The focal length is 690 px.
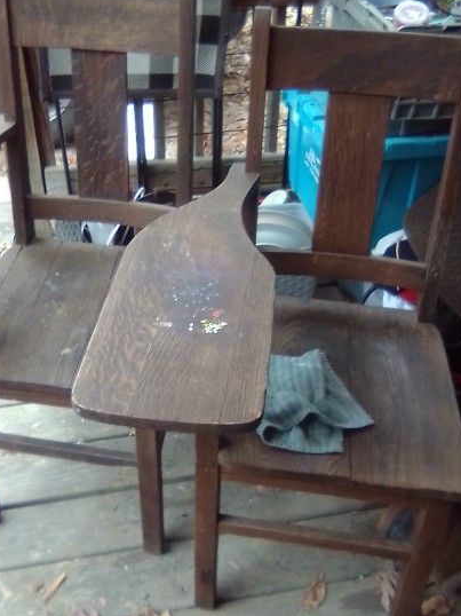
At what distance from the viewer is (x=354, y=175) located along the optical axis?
132 centimetres

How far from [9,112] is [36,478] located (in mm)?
858

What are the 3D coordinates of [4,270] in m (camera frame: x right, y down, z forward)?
(-0.49, -0.08, 1.48)

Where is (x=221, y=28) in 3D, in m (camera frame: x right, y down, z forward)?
(-0.02, -0.71, 1.77)

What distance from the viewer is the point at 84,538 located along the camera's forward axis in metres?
1.56

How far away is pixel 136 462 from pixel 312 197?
3.04ft

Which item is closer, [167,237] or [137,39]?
[167,237]

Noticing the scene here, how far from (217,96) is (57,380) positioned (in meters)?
0.96

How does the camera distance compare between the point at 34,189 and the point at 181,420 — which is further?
the point at 34,189

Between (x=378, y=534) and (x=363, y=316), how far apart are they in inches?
19.9

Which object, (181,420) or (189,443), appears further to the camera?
(189,443)

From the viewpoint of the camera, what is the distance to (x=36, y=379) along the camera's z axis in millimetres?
1259

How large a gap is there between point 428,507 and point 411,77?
2.39ft

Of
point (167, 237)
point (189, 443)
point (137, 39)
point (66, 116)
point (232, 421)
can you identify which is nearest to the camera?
point (232, 421)

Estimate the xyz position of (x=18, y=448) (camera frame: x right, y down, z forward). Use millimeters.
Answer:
(-443, 294, 1444)

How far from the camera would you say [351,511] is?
1642 mm

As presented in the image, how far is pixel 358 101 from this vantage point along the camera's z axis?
1.26 meters

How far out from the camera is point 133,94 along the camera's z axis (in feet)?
6.04

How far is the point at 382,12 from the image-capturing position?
5.21ft

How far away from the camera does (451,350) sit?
1.63 metres

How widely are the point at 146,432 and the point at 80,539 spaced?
42cm

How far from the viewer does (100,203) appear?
4.78 ft

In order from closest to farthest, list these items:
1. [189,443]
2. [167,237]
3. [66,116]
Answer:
[167,237], [189,443], [66,116]
